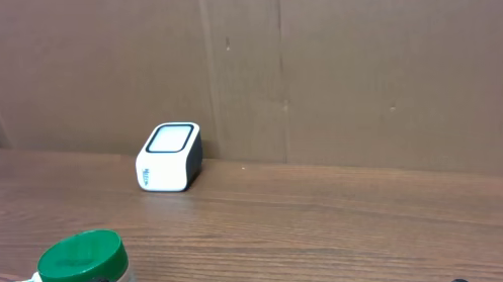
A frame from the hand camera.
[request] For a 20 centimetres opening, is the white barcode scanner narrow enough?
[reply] yes
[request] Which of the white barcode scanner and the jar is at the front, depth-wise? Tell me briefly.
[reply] the jar
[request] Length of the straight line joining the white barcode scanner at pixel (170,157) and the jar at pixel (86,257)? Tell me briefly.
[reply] I'd say 28.9 centimetres.
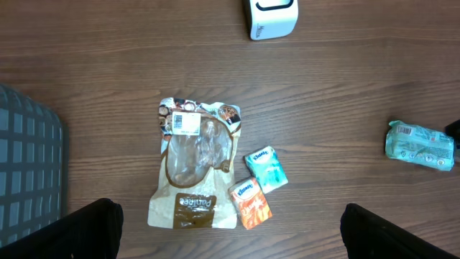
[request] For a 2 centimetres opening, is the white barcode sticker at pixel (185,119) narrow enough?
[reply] no
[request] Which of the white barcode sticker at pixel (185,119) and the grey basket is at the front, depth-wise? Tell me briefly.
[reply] the grey basket
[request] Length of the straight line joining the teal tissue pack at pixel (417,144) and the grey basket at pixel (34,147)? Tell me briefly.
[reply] I'd say 64.2 centimetres.
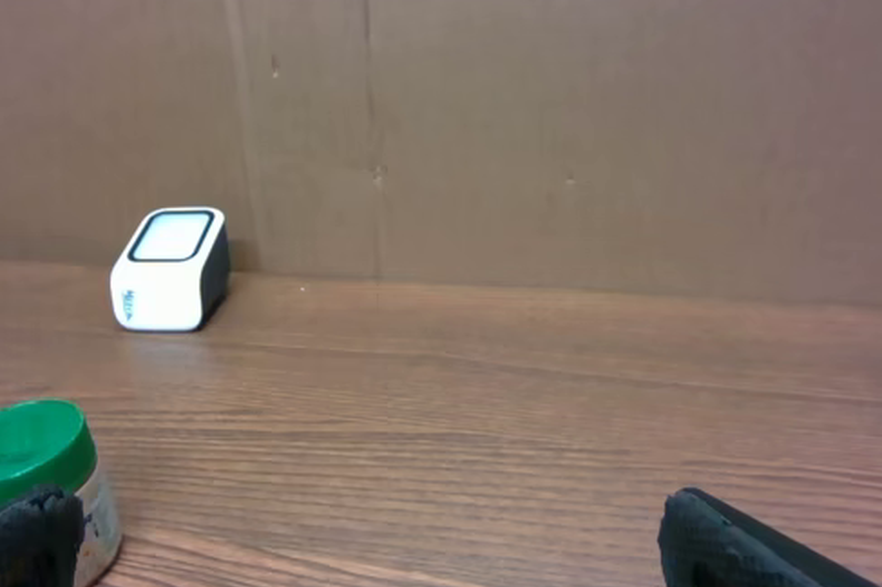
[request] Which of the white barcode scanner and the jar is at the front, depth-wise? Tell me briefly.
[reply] the jar
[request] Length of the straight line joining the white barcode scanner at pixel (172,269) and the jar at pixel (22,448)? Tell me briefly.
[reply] I'd say 28.9 centimetres.
